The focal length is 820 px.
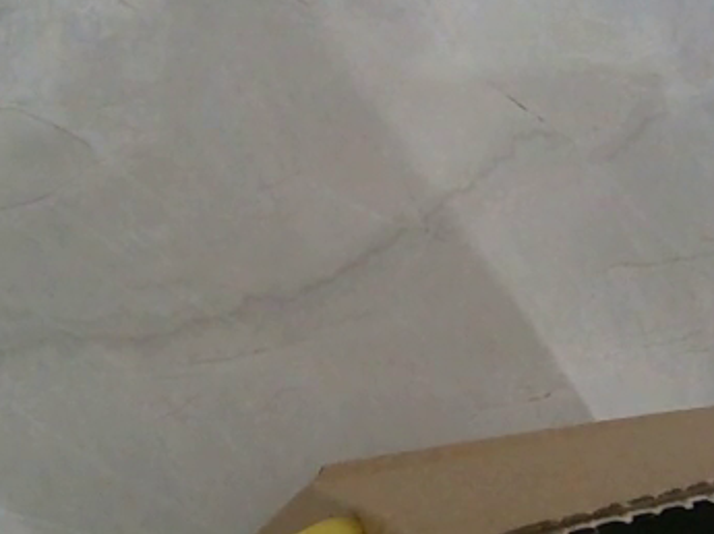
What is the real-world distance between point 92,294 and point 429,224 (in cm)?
11.9

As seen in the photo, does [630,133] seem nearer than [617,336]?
No

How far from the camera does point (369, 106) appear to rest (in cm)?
30.2

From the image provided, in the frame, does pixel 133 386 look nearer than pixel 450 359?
Yes

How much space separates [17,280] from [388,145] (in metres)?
0.135

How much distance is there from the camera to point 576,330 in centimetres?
29.9

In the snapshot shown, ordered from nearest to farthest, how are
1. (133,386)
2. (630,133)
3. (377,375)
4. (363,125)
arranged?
(133,386)
(377,375)
(363,125)
(630,133)

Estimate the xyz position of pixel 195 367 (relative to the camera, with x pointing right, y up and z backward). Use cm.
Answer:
(-5.1, -3.2, -26.0)

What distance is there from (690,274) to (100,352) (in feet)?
0.733

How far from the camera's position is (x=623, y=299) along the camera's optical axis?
30.9cm

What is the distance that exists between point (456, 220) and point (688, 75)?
0.442 feet

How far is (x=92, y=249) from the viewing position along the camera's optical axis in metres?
0.261

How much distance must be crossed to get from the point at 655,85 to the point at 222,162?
18.7 cm

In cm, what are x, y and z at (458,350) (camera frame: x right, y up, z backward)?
(3.6, -2.9, -28.5)

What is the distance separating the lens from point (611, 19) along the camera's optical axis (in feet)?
1.131

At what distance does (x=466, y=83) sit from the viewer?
316mm

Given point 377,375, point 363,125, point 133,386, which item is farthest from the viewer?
point 363,125

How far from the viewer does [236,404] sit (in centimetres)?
26.0

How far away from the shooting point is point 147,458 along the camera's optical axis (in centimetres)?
24.9

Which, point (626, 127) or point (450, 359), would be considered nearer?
point (450, 359)

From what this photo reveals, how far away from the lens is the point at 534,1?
13.24 inches

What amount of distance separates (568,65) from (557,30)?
0.016 meters

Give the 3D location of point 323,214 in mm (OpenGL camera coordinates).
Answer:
(-11, 19, -286)
